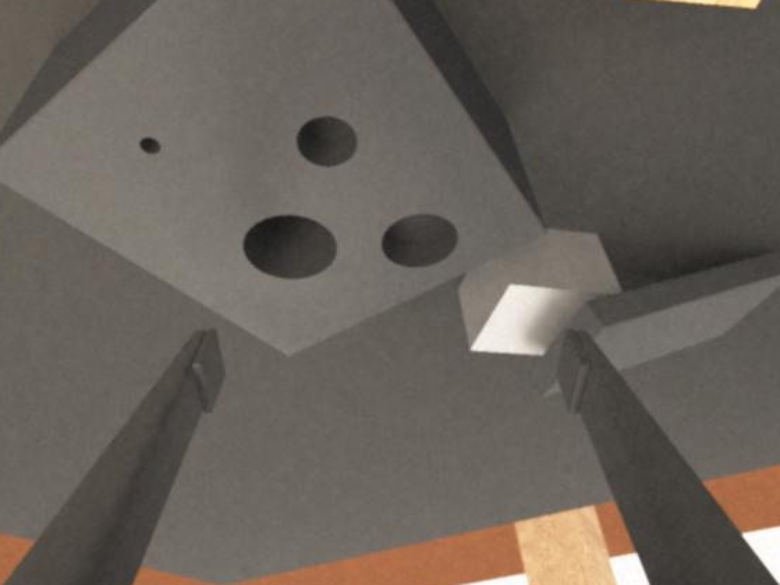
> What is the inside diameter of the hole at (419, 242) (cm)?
2.0
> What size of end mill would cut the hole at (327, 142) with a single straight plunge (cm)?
1.3
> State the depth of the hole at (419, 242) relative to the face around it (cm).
1.0
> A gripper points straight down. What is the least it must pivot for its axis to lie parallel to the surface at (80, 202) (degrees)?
90
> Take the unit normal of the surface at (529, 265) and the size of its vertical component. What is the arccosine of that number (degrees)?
90
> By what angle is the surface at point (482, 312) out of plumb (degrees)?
1
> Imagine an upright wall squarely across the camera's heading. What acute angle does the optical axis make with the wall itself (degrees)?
51
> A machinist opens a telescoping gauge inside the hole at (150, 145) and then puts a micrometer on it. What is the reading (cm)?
0.4
